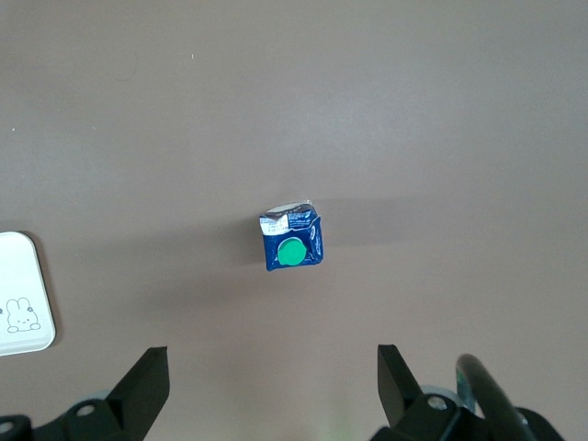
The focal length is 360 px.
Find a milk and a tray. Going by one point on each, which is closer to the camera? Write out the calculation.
Milk: at (292, 243), depth ≈ 41.5 cm
Tray: at (18, 304), depth ≈ 62.9 cm
Depths: 41.5 < 62.9
Answer: milk
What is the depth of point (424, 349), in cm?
65.0
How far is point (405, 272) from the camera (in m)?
0.627
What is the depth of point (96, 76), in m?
0.577
